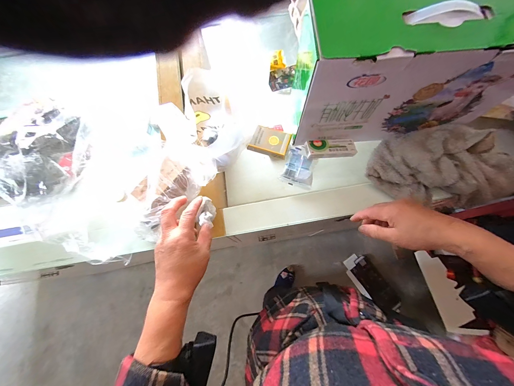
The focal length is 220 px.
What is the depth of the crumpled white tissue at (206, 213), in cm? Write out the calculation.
Edges: (208, 198), (199, 226)
Real size ≈ 5.6 cm
Apparent size = √((208 − 199)² + (226 − 198)²) = 29 px
Distance = focal length × real size / apparent size = 220 × 5.6 / 29 = 42.5 cm
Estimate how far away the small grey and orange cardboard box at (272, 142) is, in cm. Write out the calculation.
Edges: (252, 136), (288, 148)
Real size ≈ 8.3 cm
Apparent size = √((288 − 252)² + (148 − 136)²) = 38 px
Distance = focal length × real size / apparent size = 220 × 8.3 / 38 = 48.1 cm
